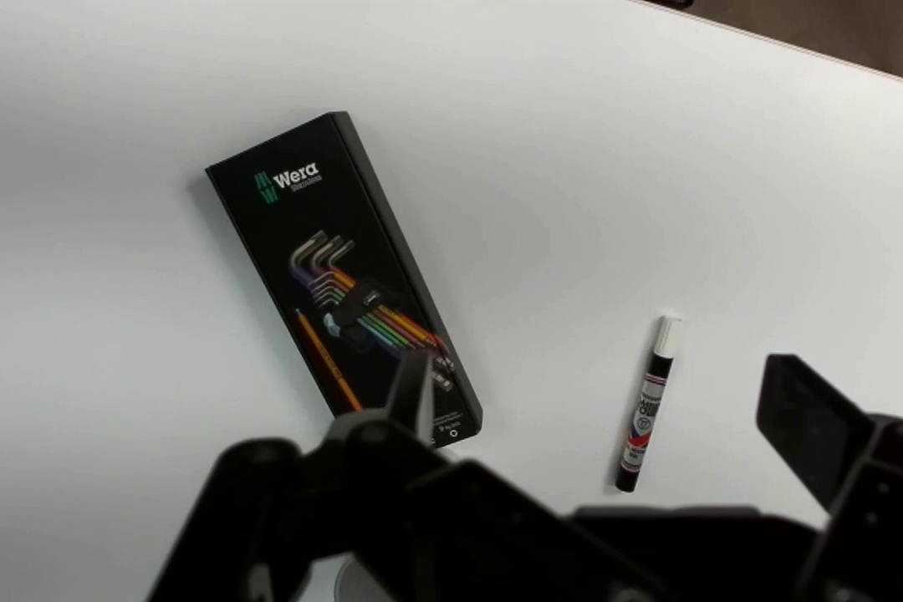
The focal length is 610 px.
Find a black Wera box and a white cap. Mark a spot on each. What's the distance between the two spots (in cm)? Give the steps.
Black Wera box: at (298, 186), depth ≈ 40.1 cm
White cap: at (669, 339), depth ≈ 44.3 cm
Offset in the image plane ≈ 27.5 cm
Depth offset = 44.3 - 40.1 = 4.2 cm
Total distance = √(offset in the image plane² + depth offset²) = √(27.5² + 4.2²) = 27.8 cm
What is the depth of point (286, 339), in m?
0.47
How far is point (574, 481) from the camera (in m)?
0.49
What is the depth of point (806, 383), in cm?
13.8
